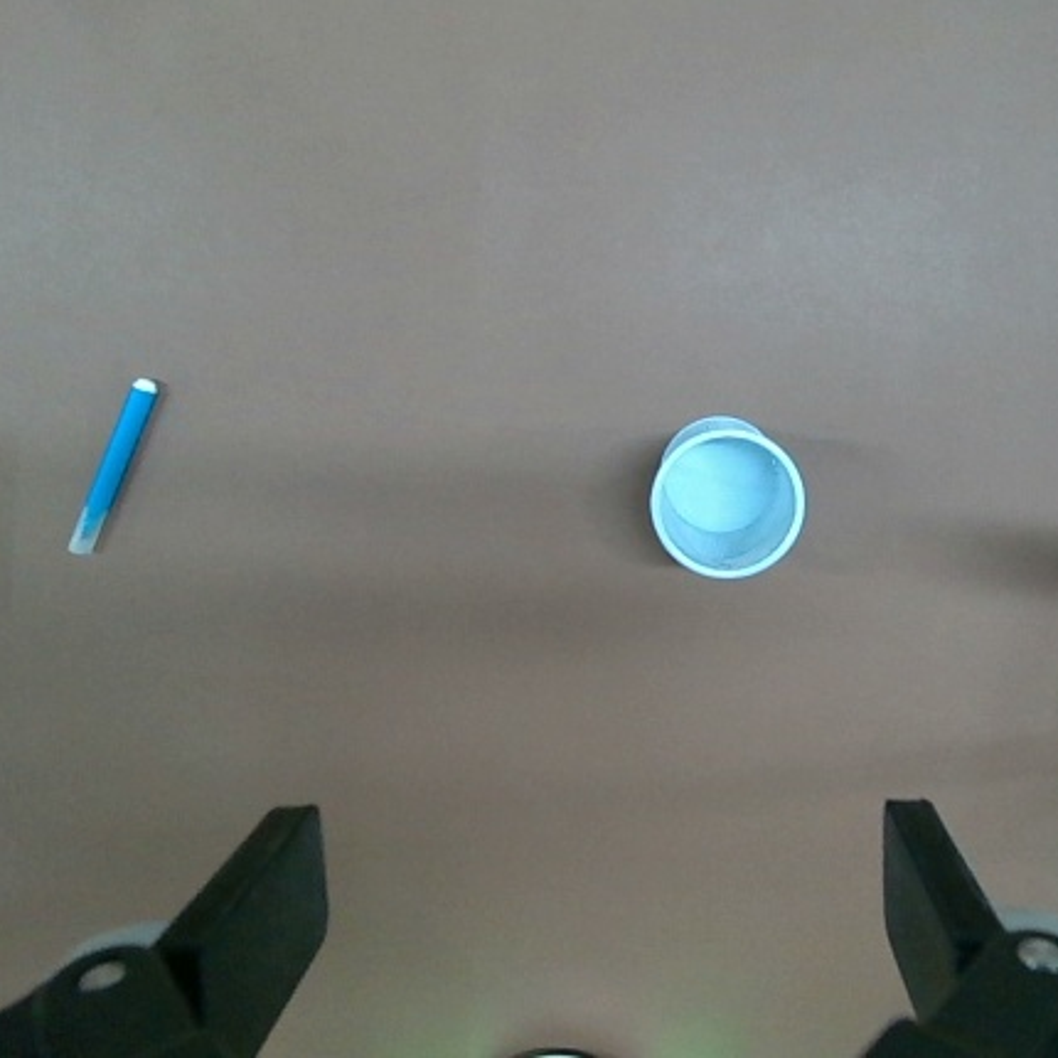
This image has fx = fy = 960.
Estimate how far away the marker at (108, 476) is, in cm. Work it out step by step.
True size ≈ 13.5 cm
Opposite edges: (78, 552), (149, 379)
Apparent size = √((149 - 78)² + (552 - 379)²) = 187 px
Depth = focal length · true size / apparent size = 960 · 13.5 / 187 = 69.3 cm
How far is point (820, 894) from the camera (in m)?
0.70
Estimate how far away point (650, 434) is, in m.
0.66
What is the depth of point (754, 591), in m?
0.67
